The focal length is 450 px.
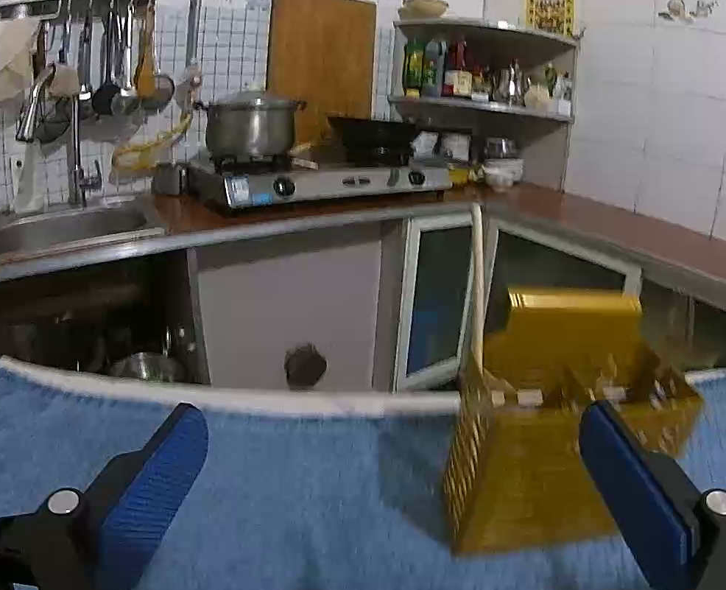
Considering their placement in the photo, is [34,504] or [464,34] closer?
[34,504]

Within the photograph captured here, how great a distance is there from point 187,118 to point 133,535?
1449 millimetres

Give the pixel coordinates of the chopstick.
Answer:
(477, 297)

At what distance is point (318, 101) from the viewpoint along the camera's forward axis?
5.000ft

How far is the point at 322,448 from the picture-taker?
1.205 feet

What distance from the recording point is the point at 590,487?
9.57 inches

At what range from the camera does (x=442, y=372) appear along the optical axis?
1.581 metres

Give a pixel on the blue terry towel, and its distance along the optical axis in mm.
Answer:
[280,548], 270 mm

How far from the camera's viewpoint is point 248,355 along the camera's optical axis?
1137mm

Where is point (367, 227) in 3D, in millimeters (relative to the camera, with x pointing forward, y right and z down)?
(1231, 12, -184)

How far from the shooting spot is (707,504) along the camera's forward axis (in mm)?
59

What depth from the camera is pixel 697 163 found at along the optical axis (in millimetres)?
1229

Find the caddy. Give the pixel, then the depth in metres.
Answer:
[545,437], 0.223 metres

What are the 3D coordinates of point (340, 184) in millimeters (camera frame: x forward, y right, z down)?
(1138, -59, -281)

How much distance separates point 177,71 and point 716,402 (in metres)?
1.528

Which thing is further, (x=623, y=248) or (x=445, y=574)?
(x=623, y=248)

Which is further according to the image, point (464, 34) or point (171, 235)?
point (464, 34)

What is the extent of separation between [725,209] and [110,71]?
2014 mm

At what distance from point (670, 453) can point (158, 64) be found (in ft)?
4.895

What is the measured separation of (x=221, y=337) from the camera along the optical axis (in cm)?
106.4
